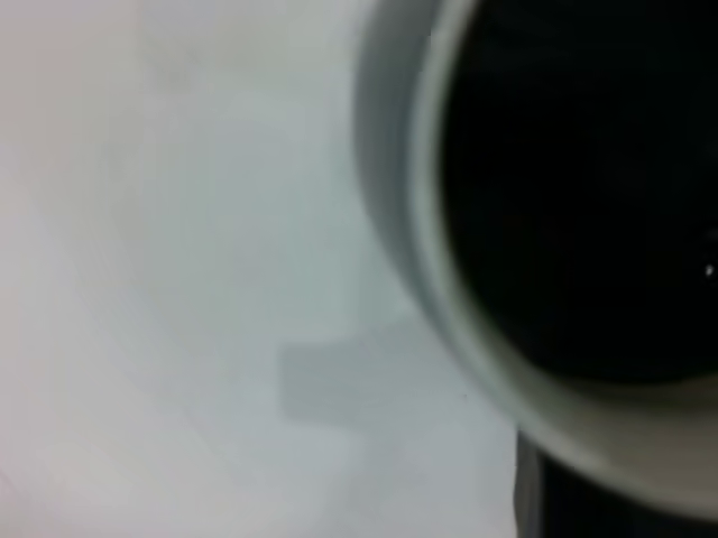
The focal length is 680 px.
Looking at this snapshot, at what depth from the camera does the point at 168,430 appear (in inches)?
8.02

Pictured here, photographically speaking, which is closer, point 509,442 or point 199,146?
point 199,146

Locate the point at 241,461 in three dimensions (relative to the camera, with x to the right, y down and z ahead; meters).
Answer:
(-0.034, 0.056, 0.207)

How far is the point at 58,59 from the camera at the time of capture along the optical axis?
175 mm

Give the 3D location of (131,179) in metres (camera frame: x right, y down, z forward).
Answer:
(-0.059, -0.025, 0.184)

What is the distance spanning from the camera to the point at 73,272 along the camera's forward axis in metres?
0.19

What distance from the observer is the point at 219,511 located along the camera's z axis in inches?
8.32

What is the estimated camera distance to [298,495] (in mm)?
210

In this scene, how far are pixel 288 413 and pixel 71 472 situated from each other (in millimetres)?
68

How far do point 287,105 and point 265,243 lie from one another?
38 mm

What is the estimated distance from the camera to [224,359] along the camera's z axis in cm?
19.8

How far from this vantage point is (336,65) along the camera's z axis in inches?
6.93

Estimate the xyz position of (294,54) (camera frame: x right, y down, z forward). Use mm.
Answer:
(-15, -56, 175)

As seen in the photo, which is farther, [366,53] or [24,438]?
[24,438]

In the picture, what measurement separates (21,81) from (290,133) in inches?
2.73

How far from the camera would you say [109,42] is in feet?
0.57

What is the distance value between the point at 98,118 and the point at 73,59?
1.5 cm

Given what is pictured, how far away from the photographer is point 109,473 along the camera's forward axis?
0.681 ft

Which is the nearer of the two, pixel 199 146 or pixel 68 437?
pixel 199 146

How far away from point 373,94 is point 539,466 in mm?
110
